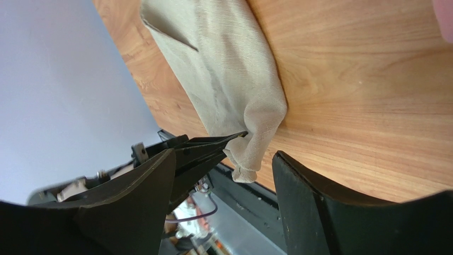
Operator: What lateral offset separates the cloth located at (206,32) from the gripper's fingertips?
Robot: 1.8 cm left
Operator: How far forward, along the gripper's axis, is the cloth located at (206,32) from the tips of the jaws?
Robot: approx. 15.2 cm
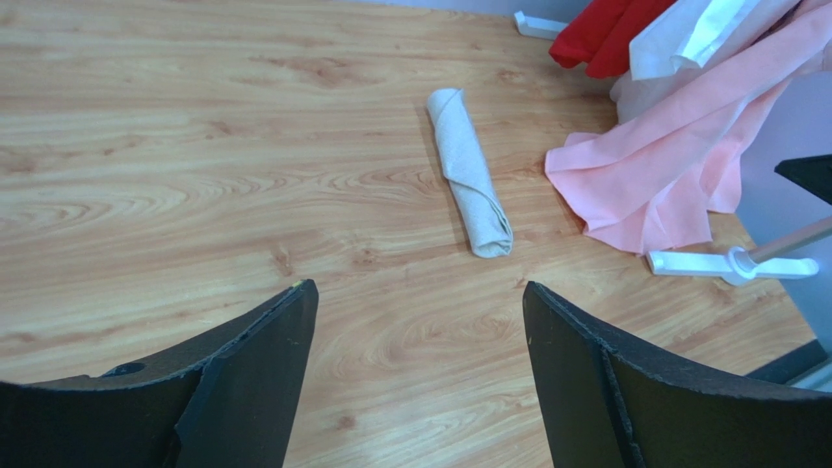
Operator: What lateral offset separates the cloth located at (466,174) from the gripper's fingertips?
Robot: 5.3 cm right
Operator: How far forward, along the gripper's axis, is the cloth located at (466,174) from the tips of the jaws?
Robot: approx. 31.9 cm
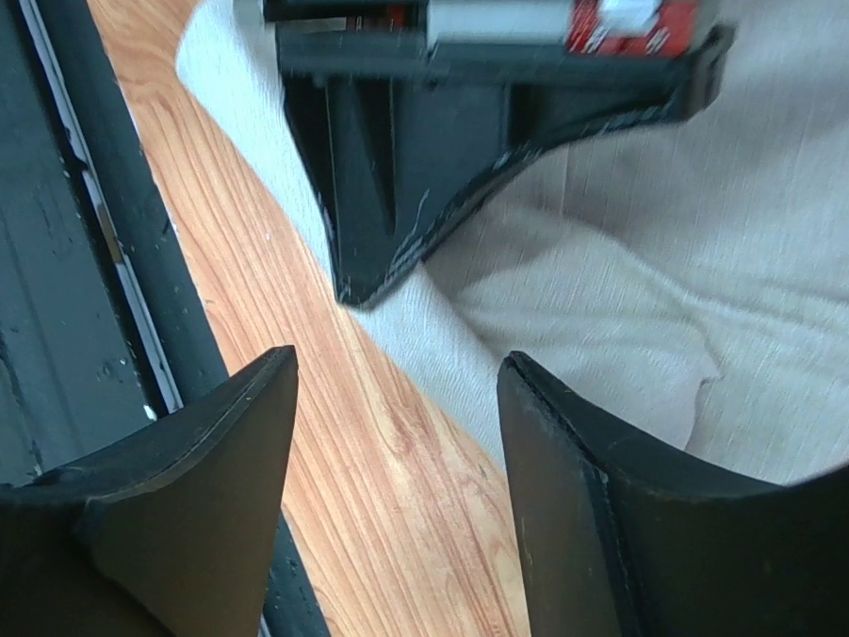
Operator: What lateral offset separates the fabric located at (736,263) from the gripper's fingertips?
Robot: 10.8 cm right
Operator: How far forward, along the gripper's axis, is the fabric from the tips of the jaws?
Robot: approx. 4.8 cm
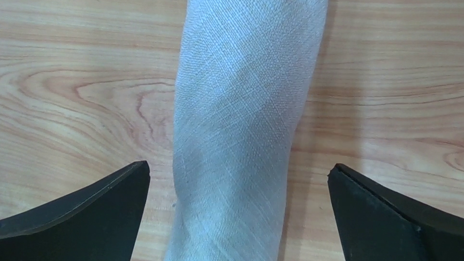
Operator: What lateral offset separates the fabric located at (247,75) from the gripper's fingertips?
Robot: 0.5 cm right
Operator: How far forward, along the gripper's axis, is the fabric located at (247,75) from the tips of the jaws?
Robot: approx. 2.3 cm
